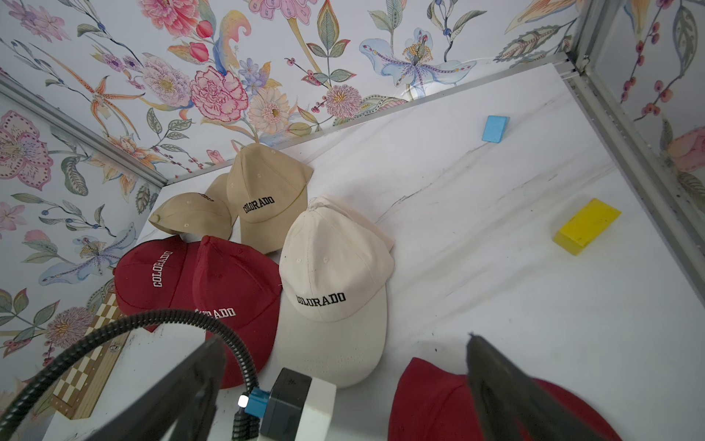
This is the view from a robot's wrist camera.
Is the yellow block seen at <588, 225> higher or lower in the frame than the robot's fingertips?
higher
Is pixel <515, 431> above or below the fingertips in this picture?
below
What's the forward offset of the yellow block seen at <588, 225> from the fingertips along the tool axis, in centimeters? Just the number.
19.5
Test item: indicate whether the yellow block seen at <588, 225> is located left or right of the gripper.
right
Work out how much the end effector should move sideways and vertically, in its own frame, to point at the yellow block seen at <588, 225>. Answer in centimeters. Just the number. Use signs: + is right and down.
28.8, 5.7
